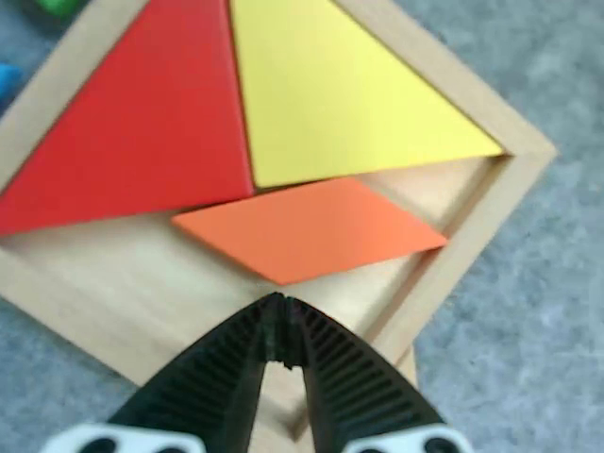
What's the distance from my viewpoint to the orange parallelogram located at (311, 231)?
~11 cm.
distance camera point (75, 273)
~12 cm.
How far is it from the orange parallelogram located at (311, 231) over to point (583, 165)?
~9 cm.
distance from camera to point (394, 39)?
~11 cm.
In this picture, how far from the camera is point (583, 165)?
~13 cm.
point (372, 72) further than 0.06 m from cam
Yes.
